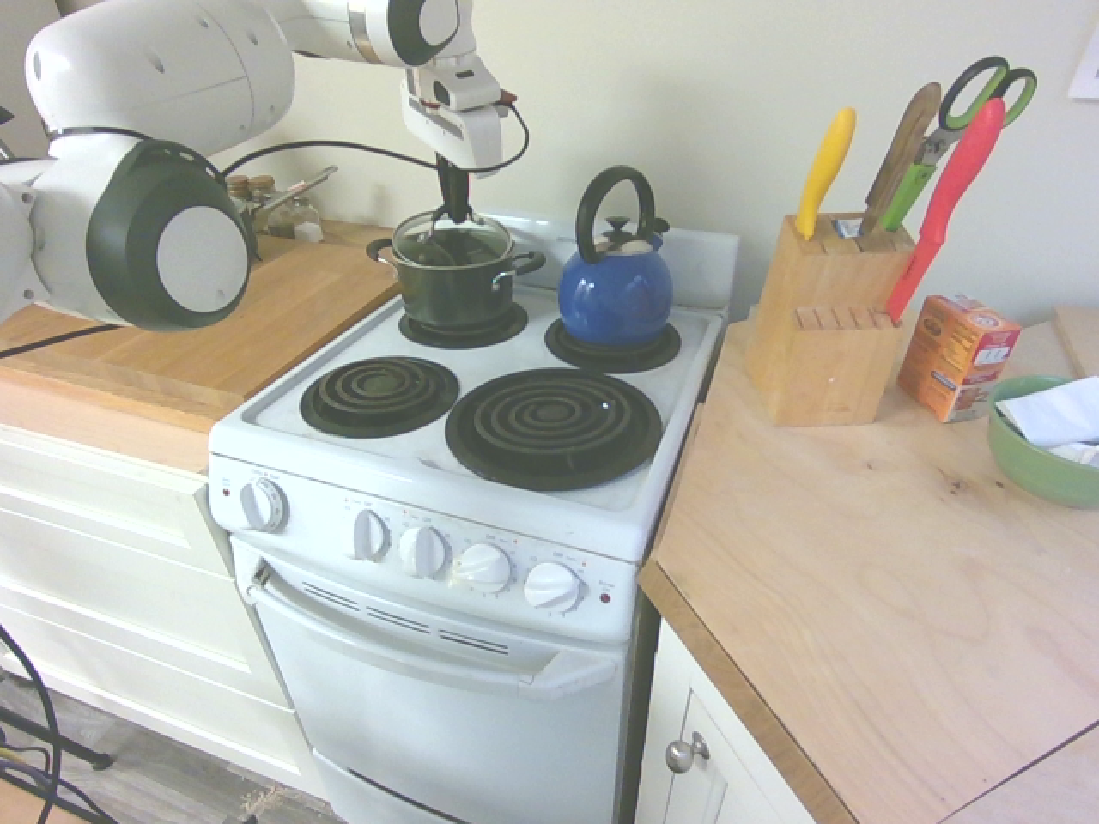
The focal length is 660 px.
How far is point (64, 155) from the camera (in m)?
0.416
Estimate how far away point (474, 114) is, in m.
0.753
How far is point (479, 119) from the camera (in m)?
0.754
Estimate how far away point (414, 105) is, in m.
0.857
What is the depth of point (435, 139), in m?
0.840
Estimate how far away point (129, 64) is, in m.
0.410
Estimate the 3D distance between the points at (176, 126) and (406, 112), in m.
0.493
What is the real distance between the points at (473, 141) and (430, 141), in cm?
12.5
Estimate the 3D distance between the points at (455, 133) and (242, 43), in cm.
34.8
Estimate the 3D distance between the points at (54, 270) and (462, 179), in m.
0.545
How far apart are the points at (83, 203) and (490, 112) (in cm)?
47.6
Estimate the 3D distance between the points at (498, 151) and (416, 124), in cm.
16.1
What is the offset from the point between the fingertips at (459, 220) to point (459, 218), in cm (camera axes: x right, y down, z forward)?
0.2, 0.1, -1.2
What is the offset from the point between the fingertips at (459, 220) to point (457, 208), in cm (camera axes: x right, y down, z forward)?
0.1, -0.9, -2.7
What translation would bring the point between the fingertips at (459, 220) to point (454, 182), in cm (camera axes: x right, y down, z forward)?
0.1, -3.2, -6.0
